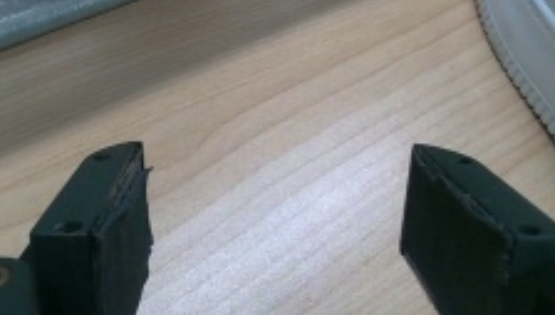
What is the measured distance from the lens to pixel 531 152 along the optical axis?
216 mm

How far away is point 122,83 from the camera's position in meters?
0.201

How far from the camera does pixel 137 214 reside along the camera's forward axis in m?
0.098

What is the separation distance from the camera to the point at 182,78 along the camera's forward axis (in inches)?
8.15

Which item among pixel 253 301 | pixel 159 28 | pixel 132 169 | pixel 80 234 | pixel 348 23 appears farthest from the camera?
pixel 348 23

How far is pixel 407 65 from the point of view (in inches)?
9.08

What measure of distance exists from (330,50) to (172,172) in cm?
8.8

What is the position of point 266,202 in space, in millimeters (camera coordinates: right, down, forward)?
(-4, 15, 183)

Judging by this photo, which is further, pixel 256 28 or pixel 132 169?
pixel 256 28

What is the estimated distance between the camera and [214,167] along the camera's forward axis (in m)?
0.187

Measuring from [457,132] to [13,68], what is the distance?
0.559 feet

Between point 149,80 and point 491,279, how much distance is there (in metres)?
0.152

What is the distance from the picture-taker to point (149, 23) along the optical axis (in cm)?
21.9

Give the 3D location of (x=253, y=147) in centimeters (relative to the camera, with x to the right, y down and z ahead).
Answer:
(-0.9, -0.3, 19.5)

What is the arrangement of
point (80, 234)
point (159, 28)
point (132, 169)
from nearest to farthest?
point (80, 234) < point (132, 169) < point (159, 28)

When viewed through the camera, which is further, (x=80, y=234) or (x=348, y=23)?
(x=348, y=23)

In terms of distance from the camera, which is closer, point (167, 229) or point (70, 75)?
point (167, 229)

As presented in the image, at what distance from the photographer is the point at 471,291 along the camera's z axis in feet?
0.300

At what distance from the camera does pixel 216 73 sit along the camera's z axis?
8.30 inches

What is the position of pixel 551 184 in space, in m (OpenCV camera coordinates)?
(0.103, 0.011, 0.209)

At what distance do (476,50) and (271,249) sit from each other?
0.136m

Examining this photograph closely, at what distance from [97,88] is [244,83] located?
55 millimetres

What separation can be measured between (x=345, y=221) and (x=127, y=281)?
10.5 cm
